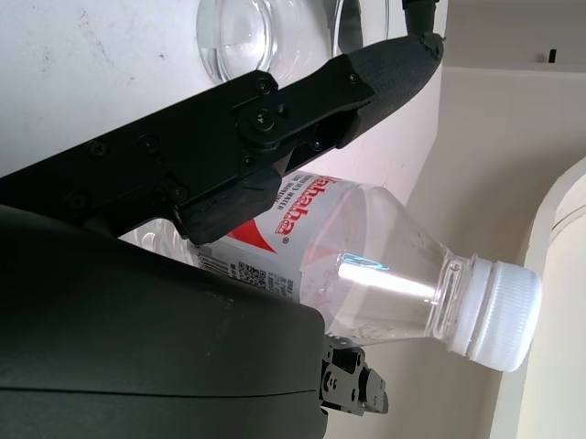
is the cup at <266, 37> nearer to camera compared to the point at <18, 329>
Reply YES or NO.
NO
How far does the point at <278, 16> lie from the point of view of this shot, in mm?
Maybe 228mm.
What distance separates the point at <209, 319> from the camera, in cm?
Somewhere near 7cm.
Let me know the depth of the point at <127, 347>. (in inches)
It's 2in away.
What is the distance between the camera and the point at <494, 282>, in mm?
It's roughly 108mm from the lens.
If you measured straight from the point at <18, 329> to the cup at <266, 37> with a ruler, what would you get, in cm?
Around 22cm, point to point.
